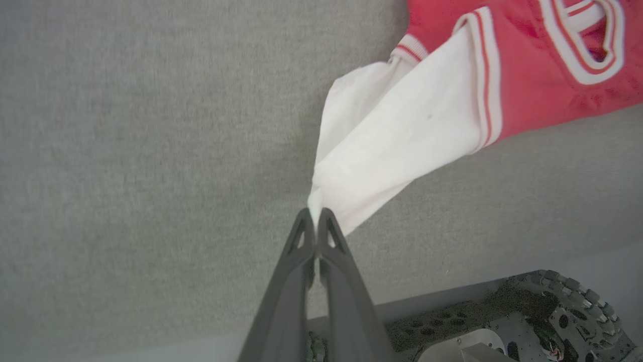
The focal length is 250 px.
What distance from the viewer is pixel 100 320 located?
172 mm

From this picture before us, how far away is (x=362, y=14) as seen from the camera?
20.6cm

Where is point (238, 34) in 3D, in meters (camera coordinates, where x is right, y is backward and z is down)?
(-0.064, -0.193, -0.112)

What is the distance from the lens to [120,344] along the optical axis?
0.172 metres

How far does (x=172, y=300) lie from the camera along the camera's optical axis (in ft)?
0.586

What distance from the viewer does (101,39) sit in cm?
18.6

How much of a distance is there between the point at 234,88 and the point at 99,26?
12.5cm

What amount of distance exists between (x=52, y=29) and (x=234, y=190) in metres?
0.202

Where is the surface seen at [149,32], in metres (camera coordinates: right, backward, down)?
(-0.134, -0.190, -0.113)

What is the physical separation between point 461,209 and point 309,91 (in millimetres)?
157

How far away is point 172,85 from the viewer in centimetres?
18.5

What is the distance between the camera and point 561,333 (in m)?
0.399

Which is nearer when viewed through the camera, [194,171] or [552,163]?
[194,171]

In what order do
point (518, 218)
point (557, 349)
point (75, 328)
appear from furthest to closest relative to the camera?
1. point (557, 349)
2. point (518, 218)
3. point (75, 328)

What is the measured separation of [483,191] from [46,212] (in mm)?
340

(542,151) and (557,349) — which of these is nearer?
(542,151)

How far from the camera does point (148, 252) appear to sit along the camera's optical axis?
0.580ft

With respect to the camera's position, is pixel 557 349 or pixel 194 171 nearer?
pixel 194 171

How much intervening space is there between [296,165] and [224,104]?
0.233 ft

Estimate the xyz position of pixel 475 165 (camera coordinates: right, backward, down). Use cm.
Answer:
(13.2, -20.5, -0.8)

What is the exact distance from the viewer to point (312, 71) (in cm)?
19.5

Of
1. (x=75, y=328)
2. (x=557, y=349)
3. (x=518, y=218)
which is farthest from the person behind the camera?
(x=557, y=349)

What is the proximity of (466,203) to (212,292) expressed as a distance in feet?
0.700
